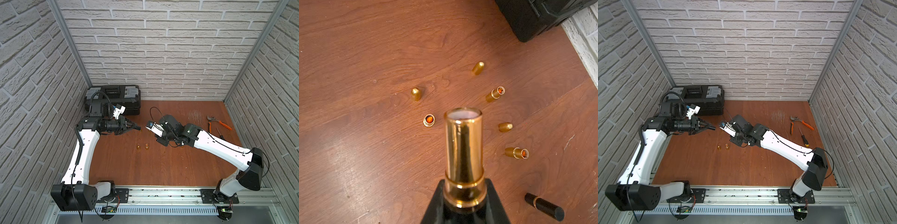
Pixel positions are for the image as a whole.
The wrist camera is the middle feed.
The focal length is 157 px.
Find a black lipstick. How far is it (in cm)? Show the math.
Position in the image: (543, 206)
Opposite edges: (524, 196), (564, 216)
Apparent size = √((564 − 524)² + (216 − 196)²) = 45 px
True size ≈ 7.8 cm
Depth = focal length × true size ÷ apparent size = 157 × 7.8 ÷ 45 = 27.2 cm
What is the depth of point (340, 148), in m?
0.266
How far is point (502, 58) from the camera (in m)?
0.394
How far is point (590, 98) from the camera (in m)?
0.441
